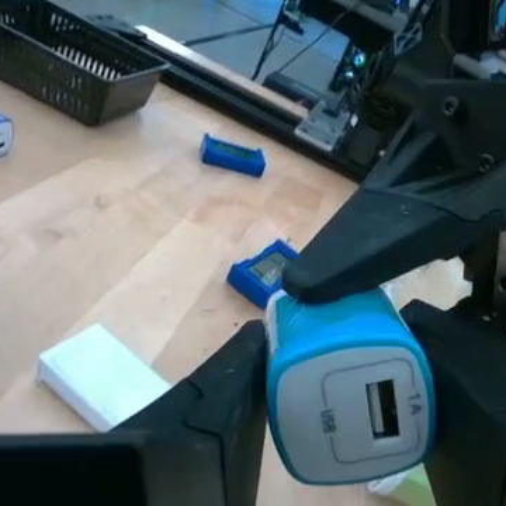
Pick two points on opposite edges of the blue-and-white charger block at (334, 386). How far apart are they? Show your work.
Physical span: about 2.8 cm
Opposite edges: (266, 389), (433, 384)
Apparent span = sqrt((433 - 266)^2 + (389 - 384)^2) = 167 px
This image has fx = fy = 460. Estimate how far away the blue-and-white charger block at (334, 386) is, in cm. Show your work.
Depth = focal length * physical span / apparent span = 460 * 2.8 / 167 = 7.7 cm
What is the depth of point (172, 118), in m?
0.483
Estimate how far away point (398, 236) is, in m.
0.091
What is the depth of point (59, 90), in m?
0.387
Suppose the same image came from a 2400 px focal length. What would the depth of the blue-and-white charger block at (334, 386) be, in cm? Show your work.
Depth = focal length * physical span / apparent span = 2400 * 2.8 / 167 = 40.2 cm
